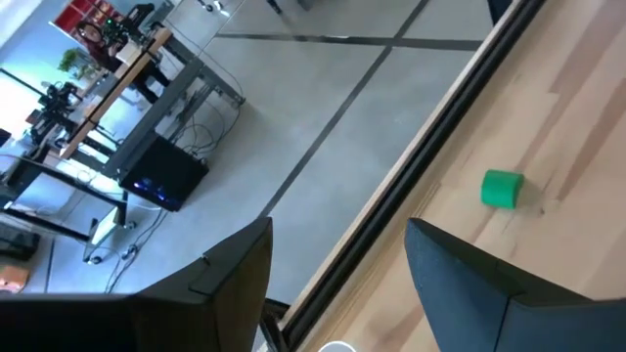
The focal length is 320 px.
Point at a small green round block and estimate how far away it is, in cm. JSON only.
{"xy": [503, 182], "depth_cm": 31.1}
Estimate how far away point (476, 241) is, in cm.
31.6
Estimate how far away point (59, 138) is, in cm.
272.1
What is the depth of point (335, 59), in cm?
247.3
